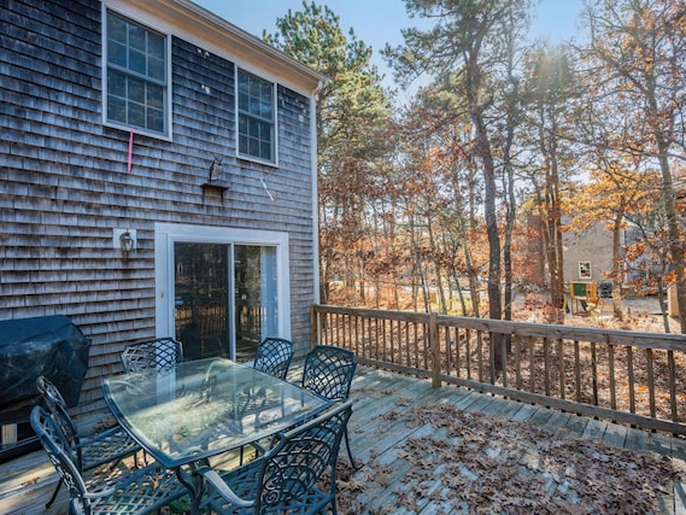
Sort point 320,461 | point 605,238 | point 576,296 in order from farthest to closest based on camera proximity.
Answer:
1. point 605,238
2. point 576,296
3. point 320,461

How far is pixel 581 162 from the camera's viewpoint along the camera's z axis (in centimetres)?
795

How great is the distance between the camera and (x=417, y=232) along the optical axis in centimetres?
1027

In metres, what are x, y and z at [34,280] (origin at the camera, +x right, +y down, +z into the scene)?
(-2.99, 0.22, 3.48)

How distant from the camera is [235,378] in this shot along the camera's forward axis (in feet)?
9.59

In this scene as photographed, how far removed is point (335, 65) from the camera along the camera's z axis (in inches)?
401

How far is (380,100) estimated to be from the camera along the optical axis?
1088 centimetres

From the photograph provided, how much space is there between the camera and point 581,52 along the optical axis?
6.33m

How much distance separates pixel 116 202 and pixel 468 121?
7082 millimetres

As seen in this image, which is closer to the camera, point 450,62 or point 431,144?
point 450,62

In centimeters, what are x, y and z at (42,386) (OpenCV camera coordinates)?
(-179, 77, 214)

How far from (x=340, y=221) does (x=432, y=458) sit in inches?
346

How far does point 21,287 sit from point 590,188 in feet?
36.7

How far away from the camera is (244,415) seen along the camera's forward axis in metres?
2.22

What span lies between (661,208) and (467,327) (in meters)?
5.56

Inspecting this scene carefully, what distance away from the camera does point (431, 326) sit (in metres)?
4.44

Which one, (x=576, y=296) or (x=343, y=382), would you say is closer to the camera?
(x=343, y=382)

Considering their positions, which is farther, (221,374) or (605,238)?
(605,238)

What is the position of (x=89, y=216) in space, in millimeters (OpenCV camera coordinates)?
(-2689, -436, 3815)

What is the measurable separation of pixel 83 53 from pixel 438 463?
17.2 feet

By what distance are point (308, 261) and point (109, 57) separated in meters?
3.78

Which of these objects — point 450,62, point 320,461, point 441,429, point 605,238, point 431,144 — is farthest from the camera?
point 605,238

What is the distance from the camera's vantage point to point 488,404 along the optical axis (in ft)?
12.9
